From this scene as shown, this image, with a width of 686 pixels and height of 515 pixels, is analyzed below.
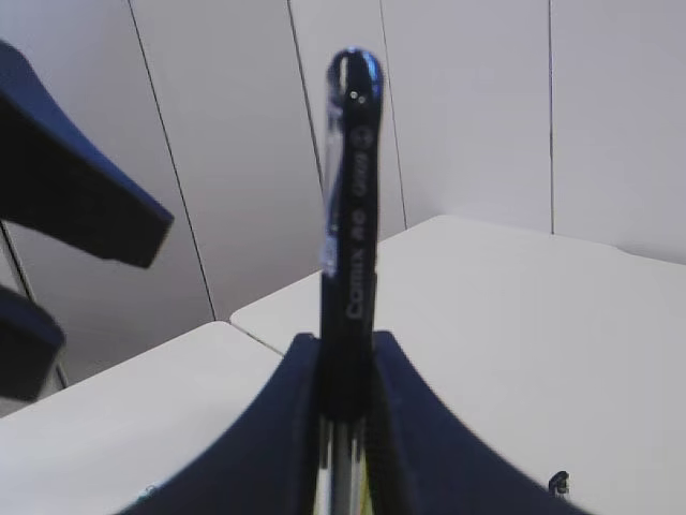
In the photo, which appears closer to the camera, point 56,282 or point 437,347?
point 437,347

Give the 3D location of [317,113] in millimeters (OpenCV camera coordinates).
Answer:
(-80, -366, 1560)

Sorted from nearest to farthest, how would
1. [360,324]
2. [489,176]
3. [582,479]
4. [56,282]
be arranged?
[360,324], [582,479], [489,176], [56,282]

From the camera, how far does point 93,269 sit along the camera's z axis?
1341mm

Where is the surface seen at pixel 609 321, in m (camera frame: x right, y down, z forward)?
(0.382, 0.122, 0.764)

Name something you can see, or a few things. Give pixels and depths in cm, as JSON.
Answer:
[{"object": "pen", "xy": [353, 215], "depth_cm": 9.3}]

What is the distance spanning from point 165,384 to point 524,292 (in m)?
0.585

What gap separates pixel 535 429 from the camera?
58.5 centimetres

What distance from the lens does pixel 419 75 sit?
4.059 feet

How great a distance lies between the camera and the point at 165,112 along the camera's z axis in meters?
1.361

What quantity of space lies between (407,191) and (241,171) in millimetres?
480

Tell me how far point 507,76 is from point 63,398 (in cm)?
96.8

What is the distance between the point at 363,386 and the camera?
0.103m

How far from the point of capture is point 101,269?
4.432ft

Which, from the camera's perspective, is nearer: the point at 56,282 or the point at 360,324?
the point at 360,324

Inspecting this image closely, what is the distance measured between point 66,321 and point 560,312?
1.156 metres

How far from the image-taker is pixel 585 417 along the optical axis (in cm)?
59.2

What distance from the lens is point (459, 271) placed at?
990 mm
